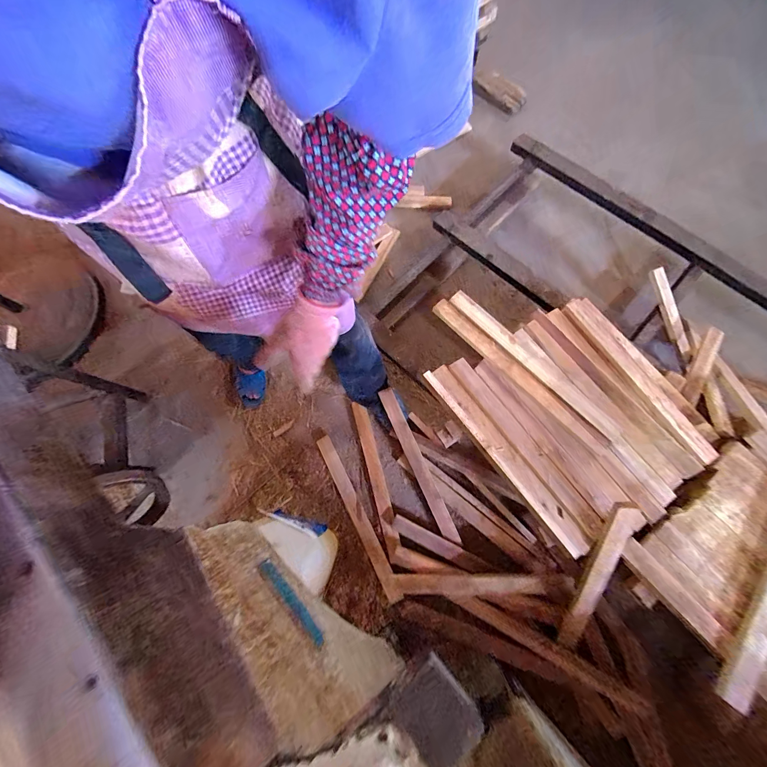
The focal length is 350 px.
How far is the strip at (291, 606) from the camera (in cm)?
55.7
